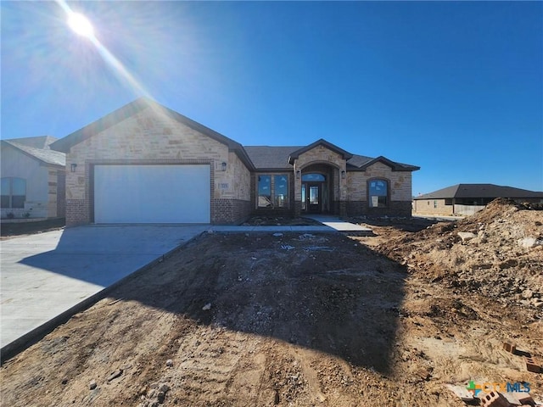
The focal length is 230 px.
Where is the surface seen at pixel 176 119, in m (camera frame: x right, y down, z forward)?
(-4.36, -3.86, 10.46)

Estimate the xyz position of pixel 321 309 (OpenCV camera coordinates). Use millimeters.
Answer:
(672, 1430, 3098)

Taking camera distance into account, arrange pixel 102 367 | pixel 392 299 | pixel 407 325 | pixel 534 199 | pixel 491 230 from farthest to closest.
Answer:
pixel 534 199 → pixel 491 230 → pixel 392 299 → pixel 407 325 → pixel 102 367

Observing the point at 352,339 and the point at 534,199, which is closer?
the point at 352,339

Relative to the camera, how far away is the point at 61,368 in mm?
2107

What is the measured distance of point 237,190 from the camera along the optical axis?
1170cm

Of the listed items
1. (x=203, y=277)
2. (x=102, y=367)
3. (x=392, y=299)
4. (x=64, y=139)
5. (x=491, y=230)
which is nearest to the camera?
(x=102, y=367)

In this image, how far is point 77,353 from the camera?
2.30 m

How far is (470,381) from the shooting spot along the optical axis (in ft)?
6.25

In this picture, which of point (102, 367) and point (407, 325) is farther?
point (407, 325)

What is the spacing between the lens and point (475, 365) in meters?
2.08

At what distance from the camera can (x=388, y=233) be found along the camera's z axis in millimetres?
8797

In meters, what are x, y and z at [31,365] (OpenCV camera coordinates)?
(-2.23, 1.51, 2.13)

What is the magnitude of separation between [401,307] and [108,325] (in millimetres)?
3786

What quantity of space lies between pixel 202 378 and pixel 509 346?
2.96 meters

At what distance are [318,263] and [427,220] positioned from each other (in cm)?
1450

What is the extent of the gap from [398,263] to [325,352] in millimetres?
3619

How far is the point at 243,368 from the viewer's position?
2088 mm

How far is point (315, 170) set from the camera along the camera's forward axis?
17.9 m

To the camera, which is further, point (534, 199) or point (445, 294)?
point (534, 199)

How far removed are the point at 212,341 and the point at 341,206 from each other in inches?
552

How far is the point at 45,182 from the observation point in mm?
14539

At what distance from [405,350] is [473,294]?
6.90ft
